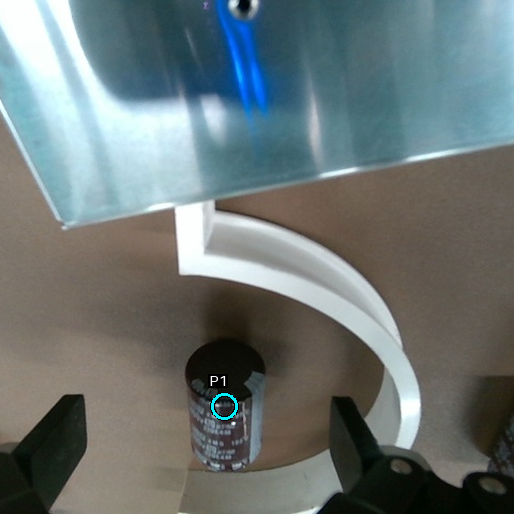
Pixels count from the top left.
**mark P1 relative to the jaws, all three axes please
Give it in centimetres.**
right: 1, up: 1, back: 2

